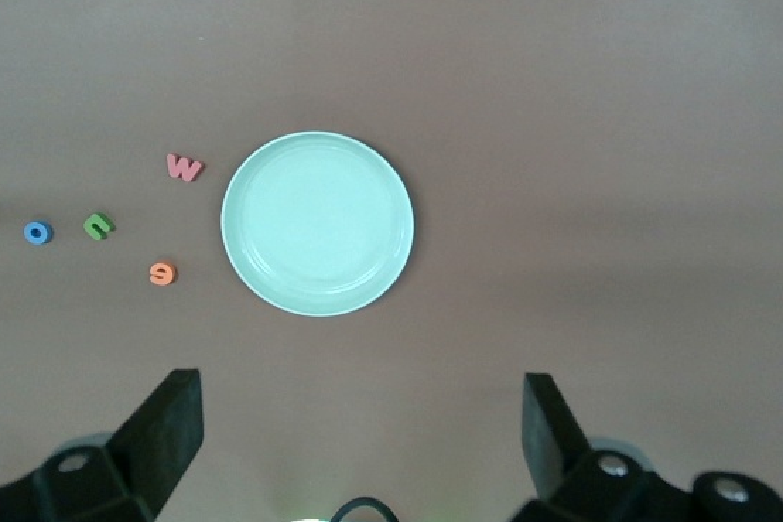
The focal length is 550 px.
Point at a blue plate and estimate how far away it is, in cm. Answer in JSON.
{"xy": [317, 211], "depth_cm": 58.4}
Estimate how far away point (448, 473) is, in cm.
65.2
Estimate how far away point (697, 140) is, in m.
0.572
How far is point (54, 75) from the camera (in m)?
0.562
